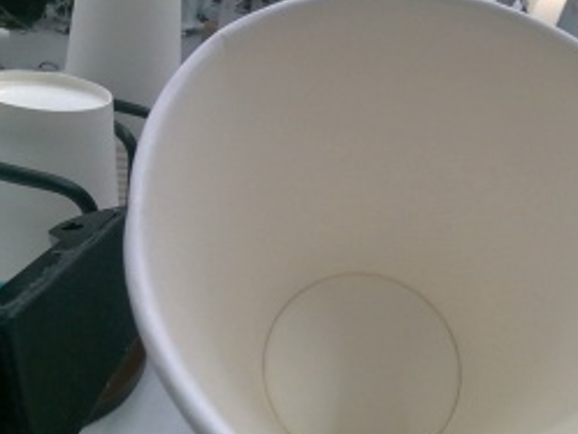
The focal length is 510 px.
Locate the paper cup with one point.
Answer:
(416, 251)

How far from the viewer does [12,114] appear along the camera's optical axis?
198 mm

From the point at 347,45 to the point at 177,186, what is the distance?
1.75 inches

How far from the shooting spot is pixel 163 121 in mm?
82

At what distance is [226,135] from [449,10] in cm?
4.9

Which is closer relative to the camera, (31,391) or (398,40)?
(31,391)

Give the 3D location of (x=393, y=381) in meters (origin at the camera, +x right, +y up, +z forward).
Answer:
(0.026, -0.041, 0.124)

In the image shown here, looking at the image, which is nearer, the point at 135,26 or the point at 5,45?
the point at 135,26

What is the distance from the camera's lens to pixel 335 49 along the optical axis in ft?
0.33

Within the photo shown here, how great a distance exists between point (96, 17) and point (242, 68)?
214mm

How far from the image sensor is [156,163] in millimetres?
80

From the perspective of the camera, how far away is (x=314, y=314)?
0.13 metres

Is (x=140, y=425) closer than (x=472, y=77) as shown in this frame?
No

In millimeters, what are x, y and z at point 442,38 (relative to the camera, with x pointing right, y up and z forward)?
(31, 36, 99)

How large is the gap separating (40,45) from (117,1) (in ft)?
11.11

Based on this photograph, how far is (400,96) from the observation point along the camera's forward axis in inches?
4.23

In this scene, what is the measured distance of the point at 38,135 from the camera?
20.2 centimetres

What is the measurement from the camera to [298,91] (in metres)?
0.10
